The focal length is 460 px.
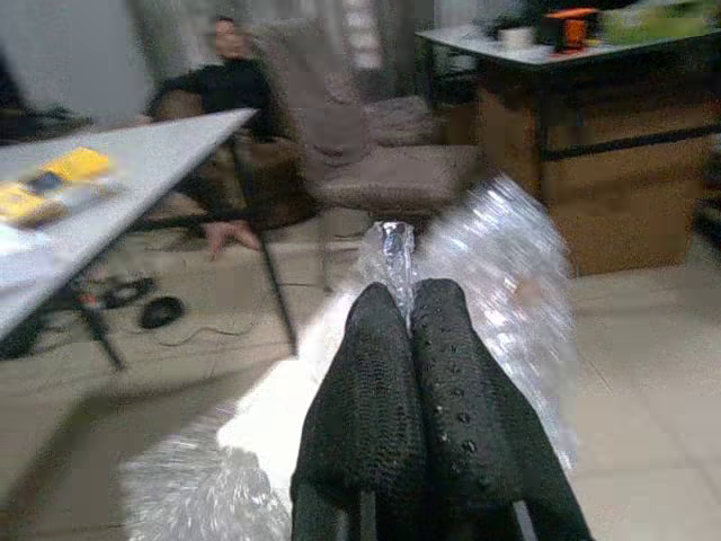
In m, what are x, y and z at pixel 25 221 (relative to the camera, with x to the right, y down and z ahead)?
(-0.413, -0.061, 0.551)

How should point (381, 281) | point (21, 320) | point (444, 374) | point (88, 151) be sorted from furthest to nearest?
point (88, 151) > point (21, 320) > point (381, 281) > point (444, 374)

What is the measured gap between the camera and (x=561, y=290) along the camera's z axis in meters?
0.126

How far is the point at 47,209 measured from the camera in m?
0.568

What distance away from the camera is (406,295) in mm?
100

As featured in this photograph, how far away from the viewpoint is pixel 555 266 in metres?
0.129

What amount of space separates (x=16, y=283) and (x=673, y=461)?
3.597ft

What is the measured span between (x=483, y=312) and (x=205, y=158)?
0.770 m

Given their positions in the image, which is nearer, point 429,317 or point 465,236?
point 429,317

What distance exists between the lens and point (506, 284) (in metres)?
0.121

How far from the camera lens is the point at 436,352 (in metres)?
0.069

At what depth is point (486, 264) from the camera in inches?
4.82

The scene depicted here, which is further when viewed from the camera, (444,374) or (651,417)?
(651,417)

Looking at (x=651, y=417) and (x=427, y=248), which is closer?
(x=427, y=248)

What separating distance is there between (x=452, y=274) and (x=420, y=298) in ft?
0.100

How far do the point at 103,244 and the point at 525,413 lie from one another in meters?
0.551

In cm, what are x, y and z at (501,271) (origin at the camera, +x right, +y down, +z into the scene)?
(3.7, 0.0, 12.3)

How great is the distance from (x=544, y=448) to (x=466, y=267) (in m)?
0.066

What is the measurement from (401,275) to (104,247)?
0.503 m

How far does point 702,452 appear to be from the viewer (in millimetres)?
889

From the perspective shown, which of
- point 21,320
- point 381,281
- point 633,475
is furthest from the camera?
point 633,475

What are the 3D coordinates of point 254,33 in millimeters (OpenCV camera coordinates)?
(-286, -619, 1175)

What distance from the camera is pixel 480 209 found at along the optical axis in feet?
0.407
